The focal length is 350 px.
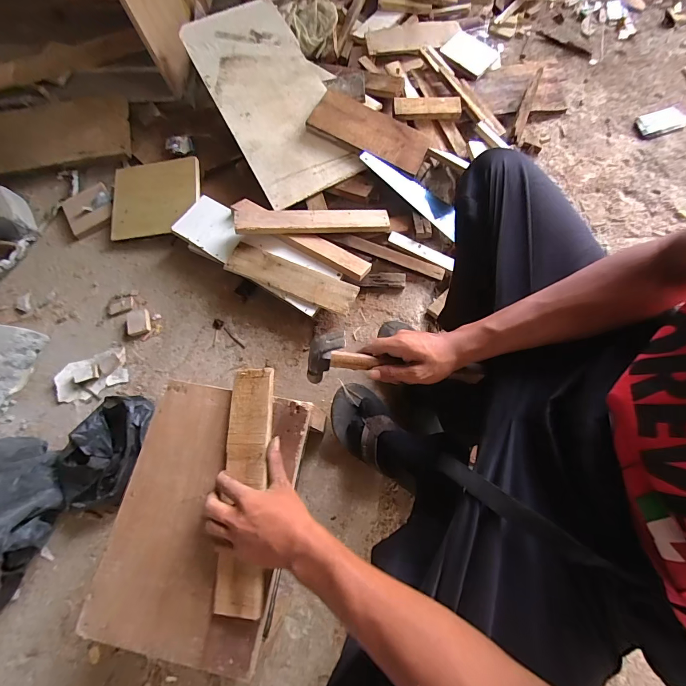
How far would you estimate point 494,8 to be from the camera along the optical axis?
1.045 metres

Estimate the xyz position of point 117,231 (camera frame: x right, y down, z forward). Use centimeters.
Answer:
(-55.7, -27.8, 88.4)

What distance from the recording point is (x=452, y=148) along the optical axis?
34.49 inches

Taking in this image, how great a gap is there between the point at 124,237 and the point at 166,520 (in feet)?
2.312

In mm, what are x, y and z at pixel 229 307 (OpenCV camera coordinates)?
(-259, -84, 814)

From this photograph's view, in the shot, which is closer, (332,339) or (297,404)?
(332,339)

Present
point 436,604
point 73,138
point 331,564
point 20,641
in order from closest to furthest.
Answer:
point 436,604 → point 331,564 → point 20,641 → point 73,138

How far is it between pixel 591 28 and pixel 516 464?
1.404m

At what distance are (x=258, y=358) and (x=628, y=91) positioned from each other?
1.260 metres

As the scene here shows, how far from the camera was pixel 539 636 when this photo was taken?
361mm

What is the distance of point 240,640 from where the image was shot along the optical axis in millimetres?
430

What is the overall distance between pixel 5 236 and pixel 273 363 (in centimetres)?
75.9

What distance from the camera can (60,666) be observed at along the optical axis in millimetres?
628

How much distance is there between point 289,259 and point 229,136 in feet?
1.219

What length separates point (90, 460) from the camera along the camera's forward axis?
2.216 feet

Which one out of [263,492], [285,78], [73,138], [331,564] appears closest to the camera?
[331,564]

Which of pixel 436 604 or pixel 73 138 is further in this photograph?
pixel 73 138

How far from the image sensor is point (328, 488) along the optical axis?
2.204 feet

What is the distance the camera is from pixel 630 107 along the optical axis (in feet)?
3.059

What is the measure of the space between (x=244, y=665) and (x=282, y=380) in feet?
1.426

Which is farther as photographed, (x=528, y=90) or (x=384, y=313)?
(x=528, y=90)

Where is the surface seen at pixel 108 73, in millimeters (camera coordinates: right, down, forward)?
(-684, -790, 1026)

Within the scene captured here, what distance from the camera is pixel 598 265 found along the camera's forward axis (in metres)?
0.386
